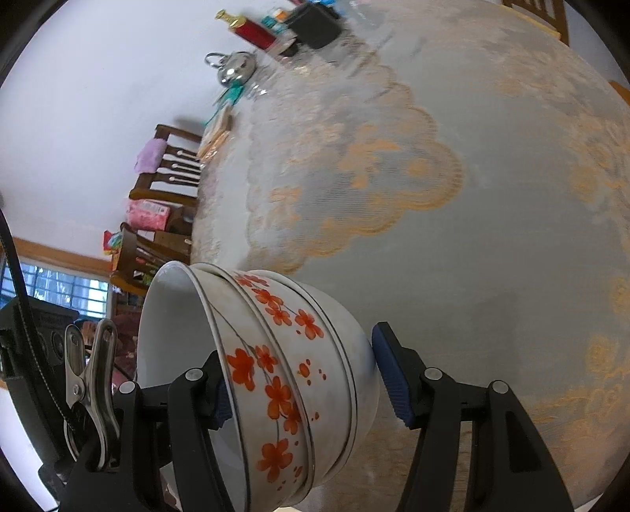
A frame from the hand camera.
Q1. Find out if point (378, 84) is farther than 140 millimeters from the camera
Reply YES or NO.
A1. YES

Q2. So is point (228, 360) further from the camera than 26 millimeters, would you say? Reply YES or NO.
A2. YES

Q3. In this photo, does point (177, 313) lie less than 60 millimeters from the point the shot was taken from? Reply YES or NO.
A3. NO

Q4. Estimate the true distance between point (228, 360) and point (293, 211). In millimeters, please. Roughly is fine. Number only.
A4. 259

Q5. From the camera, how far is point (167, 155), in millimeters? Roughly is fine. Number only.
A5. 903

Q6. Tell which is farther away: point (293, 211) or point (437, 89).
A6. point (293, 211)

